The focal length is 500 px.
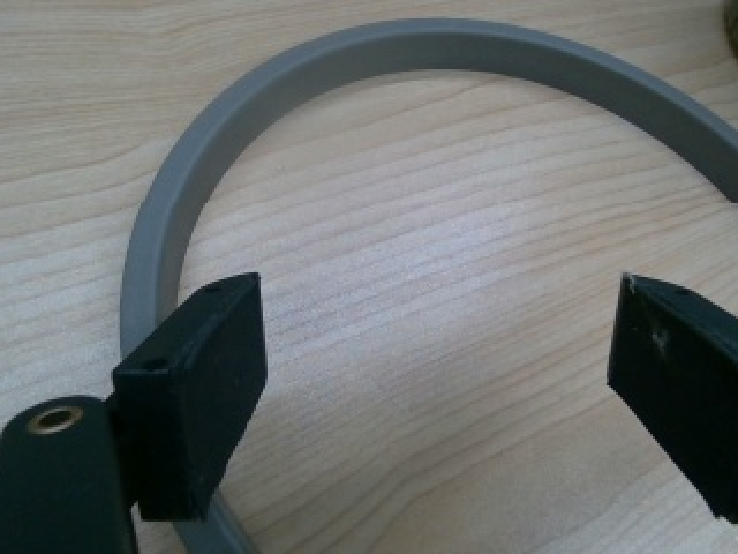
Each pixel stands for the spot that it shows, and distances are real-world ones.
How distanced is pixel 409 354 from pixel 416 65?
4.40 inches

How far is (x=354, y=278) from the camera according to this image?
138 millimetres

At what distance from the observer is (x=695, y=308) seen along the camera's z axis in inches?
3.05

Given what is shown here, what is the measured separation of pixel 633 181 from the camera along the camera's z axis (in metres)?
0.173

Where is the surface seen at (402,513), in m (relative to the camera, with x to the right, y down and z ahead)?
(0.007, 0.052, 0.110)

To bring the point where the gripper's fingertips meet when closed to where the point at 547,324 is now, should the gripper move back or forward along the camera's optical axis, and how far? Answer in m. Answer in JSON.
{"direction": "forward", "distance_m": 0.027}

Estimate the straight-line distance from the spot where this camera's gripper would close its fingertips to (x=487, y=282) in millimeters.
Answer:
37

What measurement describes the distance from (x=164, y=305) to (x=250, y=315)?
0.069 ft

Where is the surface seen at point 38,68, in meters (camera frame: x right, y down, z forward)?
(-0.103, -0.065, 0.158)

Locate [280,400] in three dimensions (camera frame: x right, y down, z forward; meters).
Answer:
(-0.021, 0.029, 0.118)

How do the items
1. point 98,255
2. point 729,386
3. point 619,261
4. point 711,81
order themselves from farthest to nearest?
point 711,81
point 619,261
point 98,255
point 729,386

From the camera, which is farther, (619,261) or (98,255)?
(619,261)

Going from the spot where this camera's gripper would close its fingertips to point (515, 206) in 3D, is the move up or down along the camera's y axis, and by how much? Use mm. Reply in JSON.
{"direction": "up", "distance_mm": 29}

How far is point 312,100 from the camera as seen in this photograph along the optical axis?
169 millimetres

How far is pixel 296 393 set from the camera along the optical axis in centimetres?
12.0

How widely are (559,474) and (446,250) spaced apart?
0.066 metres

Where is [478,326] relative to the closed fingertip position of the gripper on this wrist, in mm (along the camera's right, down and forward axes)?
(15, 7, 24)

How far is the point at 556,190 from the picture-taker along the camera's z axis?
6.49 inches

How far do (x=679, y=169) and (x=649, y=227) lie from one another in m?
0.035

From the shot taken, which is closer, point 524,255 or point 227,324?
point 227,324

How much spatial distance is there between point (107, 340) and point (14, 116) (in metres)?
0.079

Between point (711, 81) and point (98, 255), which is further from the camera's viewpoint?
point (711, 81)

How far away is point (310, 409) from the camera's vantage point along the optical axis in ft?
0.389

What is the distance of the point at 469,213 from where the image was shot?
0.155 m

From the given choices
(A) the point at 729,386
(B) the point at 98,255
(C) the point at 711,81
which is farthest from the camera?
(C) the point at 711,81

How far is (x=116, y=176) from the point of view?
0.468ft

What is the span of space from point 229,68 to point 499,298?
11.8cm
